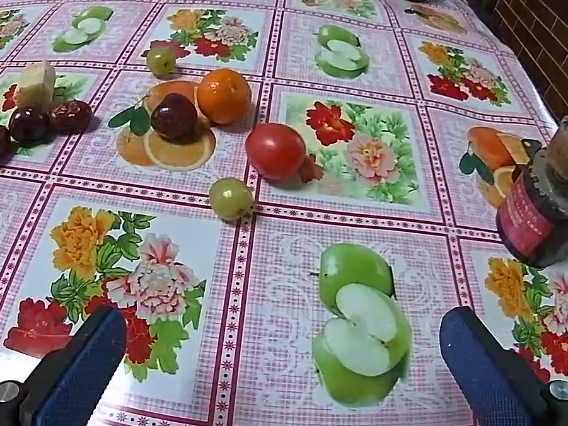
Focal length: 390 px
Measure the small orange near (224, 89) to the dark red round fruit near (276, 149), straight line. Give it in inches. Roughly is fine. Just the number.
2

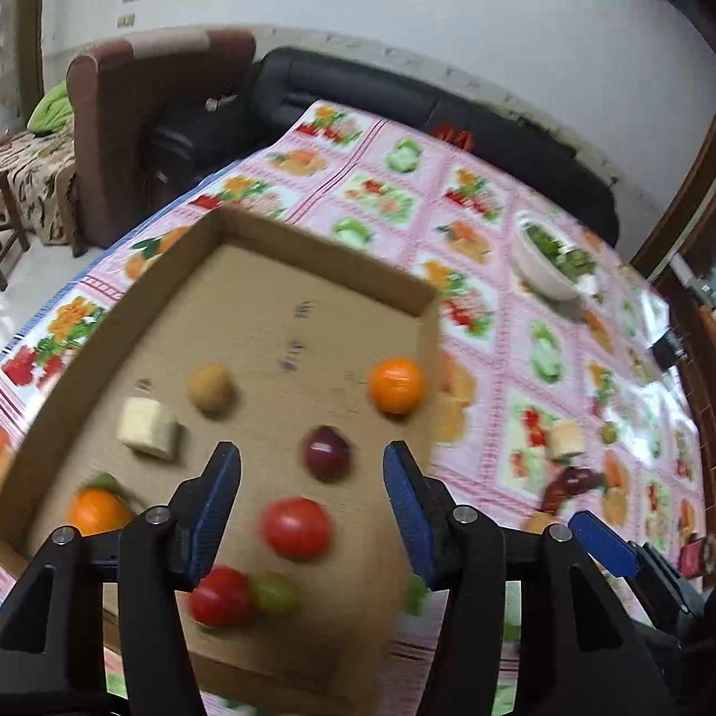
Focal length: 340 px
Measure the fruit-print cloth near (356, 177) to the cardboard box near (301, 314), straight line. Give it in inches. Roughly is fine. Just the number.
11

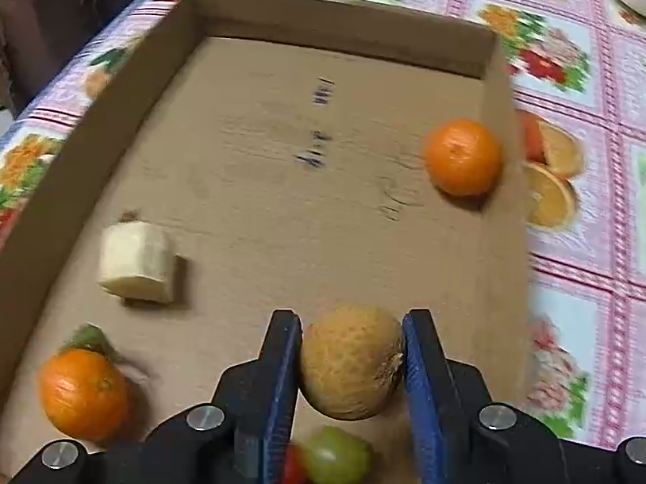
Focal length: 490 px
Measure the orange near (459, 152) to the fruit-print cloth near (636, 105), straight line. Give it in inches. Roughly is fine. Just the number.
7

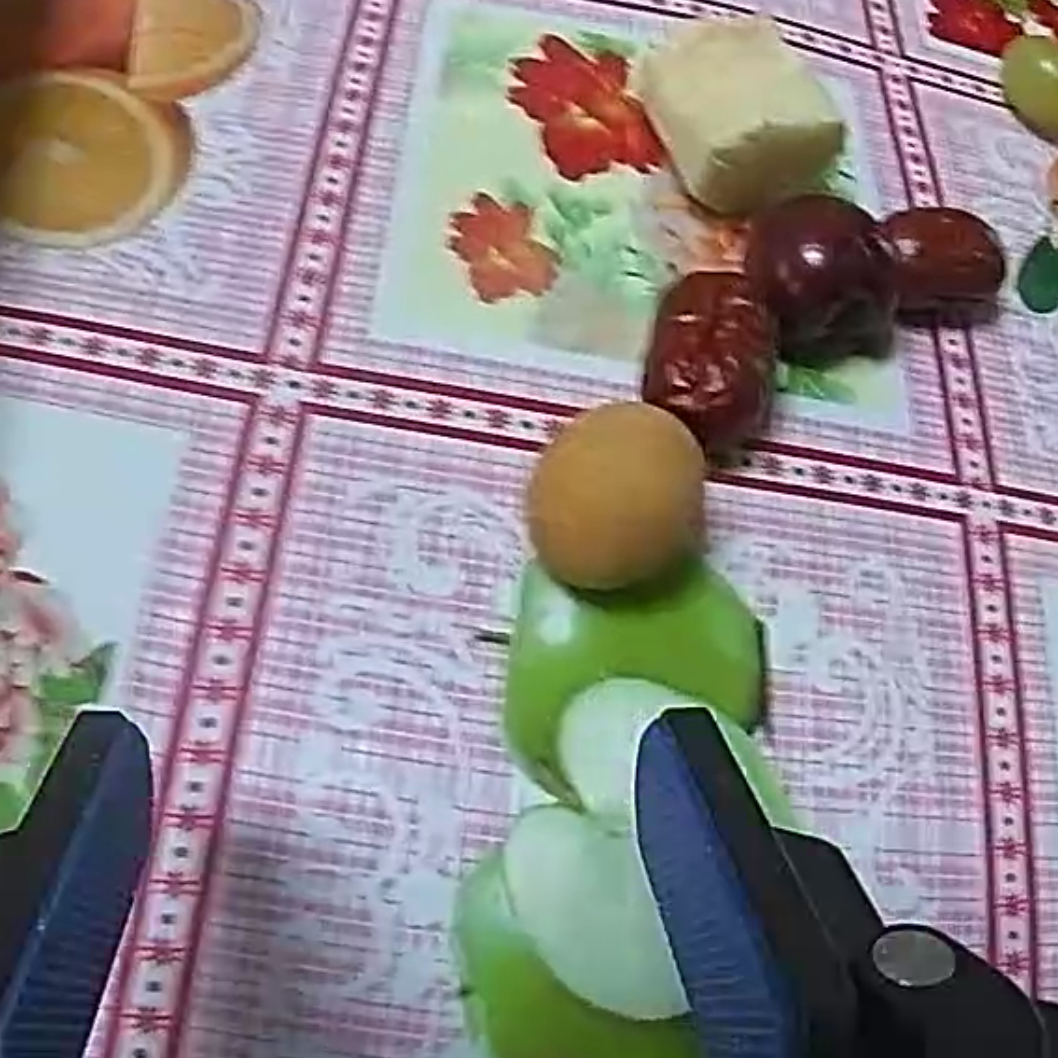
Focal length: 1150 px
Measure the fruit-print cloth near (286, 204) to the tan round fruit near (618, 489), straight line. Give it in inches. Roughly is fine. Just the number.
3

